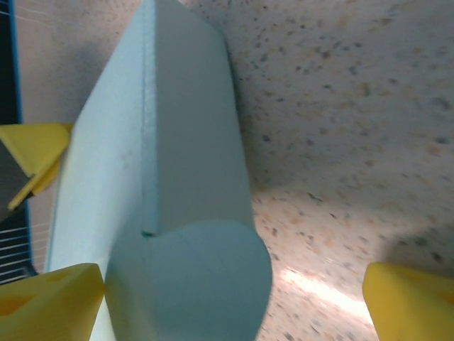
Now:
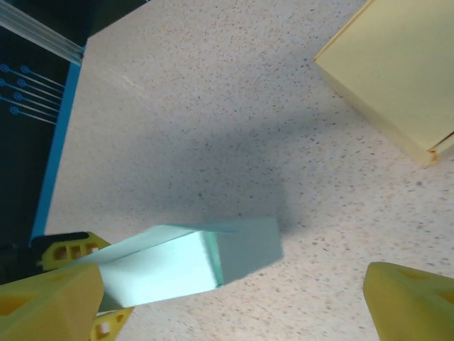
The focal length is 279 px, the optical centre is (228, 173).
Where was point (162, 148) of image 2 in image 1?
[104, 29]
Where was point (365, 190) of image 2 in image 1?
out of view
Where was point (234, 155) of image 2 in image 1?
[224, 21]
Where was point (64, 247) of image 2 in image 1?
moved
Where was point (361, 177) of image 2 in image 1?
out of view
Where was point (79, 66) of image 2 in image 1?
out of view
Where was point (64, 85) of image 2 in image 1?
out of view
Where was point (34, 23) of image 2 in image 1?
out of view
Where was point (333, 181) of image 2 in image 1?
out of view
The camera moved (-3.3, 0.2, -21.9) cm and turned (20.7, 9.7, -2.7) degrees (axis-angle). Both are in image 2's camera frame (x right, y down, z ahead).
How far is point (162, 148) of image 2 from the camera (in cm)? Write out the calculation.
In image 1: (104, 29)
Lens distortion: small
Without the rotation = (104, 29) rotated by (-20.7, -9.7, 2.7) degrees = (66, 128)
Disparity in x = 66 − 162 = -96 px
Pixels from centre = 66 − 228 = -162 px
Depth = (focal length × move right − pixels from centre × move ahead) / disparity = (279 × (-3.3) − (-162) × (-21.9)) / (-96) = (-920.7 − 3547.8) / (-96) = -4468.5 / (-96) = 46.5 cm
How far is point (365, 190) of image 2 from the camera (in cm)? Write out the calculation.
In image 1: out of view, so can't triangulate
Depth ≈ 27.0 cm
